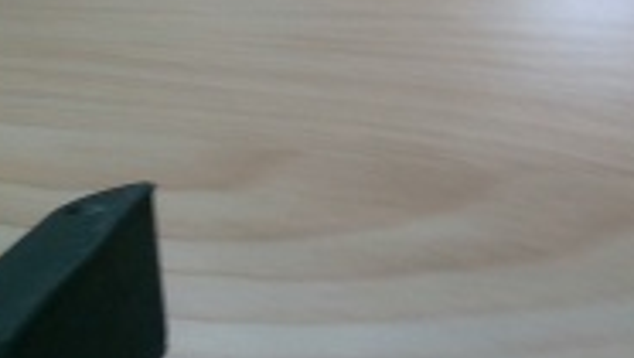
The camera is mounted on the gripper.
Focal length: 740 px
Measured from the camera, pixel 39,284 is seven centimetres away.
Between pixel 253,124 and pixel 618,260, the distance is ten centimetres.
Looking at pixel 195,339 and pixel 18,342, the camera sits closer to pixel 18,342.
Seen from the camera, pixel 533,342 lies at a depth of fourteen centimetres.
